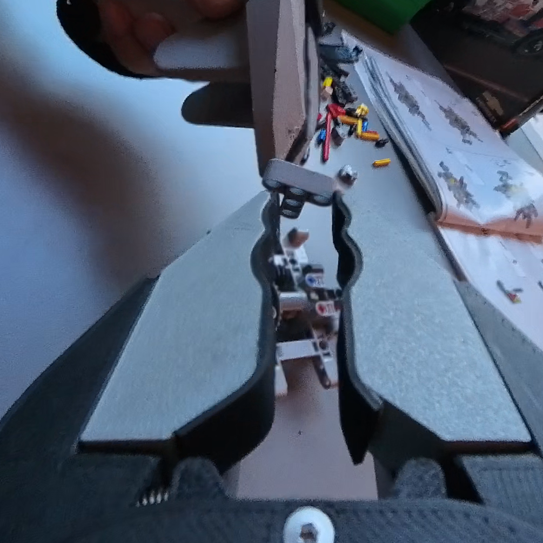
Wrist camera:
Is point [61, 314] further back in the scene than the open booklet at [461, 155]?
No.
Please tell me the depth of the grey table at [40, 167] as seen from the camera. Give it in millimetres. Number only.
211
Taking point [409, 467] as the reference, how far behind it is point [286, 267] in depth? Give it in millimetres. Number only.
170
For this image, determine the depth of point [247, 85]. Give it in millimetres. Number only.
185
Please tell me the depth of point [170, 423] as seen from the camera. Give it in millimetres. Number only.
69
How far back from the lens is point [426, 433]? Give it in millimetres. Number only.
65
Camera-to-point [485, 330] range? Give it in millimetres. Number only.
81
